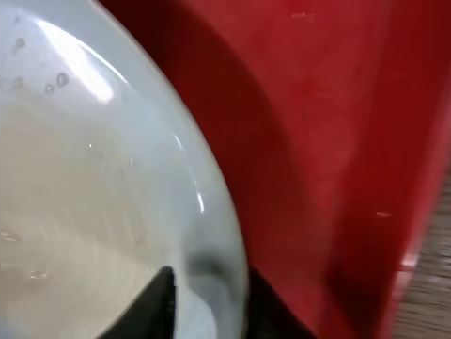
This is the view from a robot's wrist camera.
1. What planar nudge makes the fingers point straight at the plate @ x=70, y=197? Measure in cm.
left by 4.4; up by 2.2
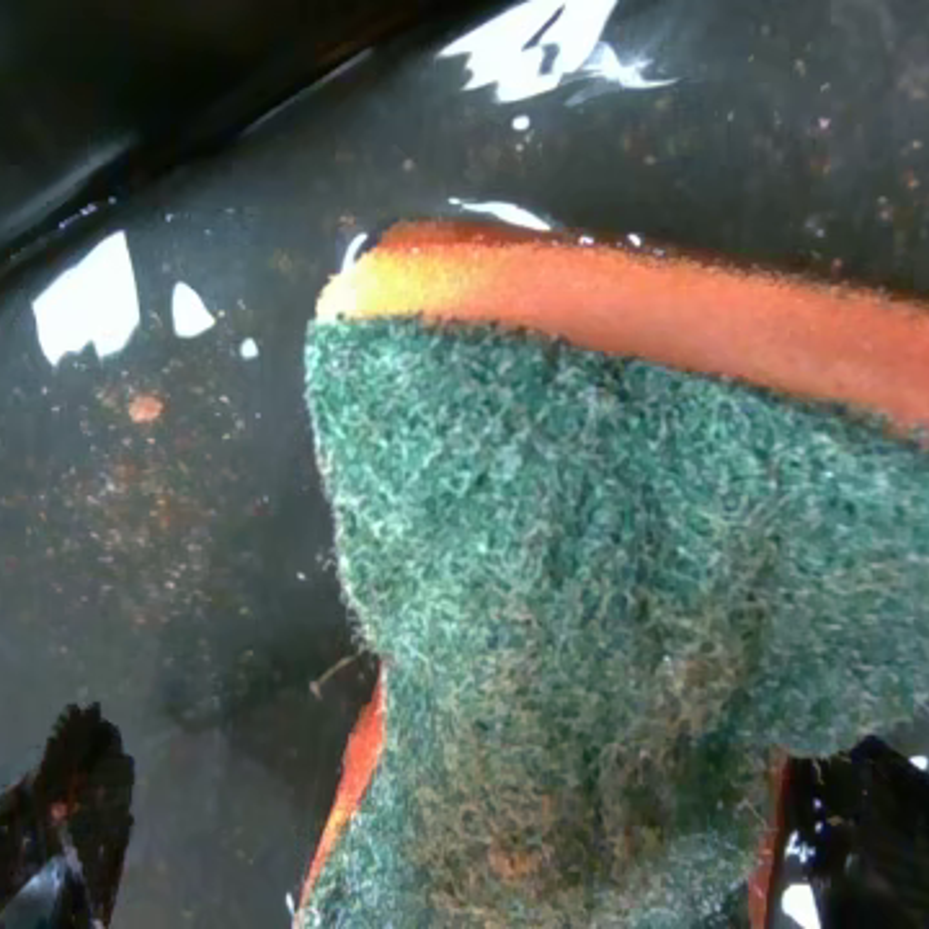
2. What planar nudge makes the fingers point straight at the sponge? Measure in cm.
right by 1.9; up by 4.3
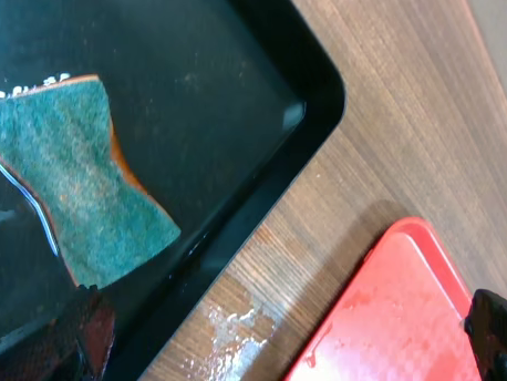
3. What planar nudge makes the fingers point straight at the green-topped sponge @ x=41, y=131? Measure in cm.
left by 10.1; up by 2.7
